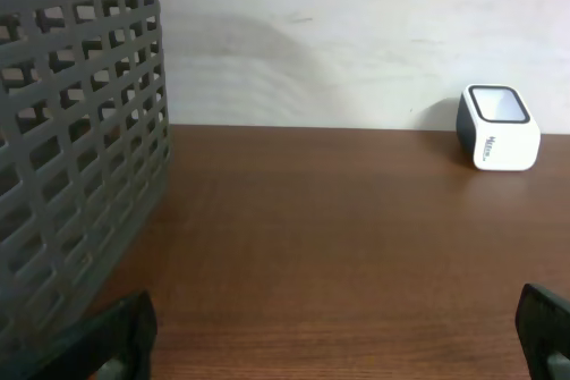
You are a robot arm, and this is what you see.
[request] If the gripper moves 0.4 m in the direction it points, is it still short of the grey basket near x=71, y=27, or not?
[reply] no
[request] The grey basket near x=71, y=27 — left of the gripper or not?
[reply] yes
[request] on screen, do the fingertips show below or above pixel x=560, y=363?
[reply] above
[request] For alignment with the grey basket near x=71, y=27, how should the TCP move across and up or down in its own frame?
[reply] left: 0.167 m, up: 0.056 m
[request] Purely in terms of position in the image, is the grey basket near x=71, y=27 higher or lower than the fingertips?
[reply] higher
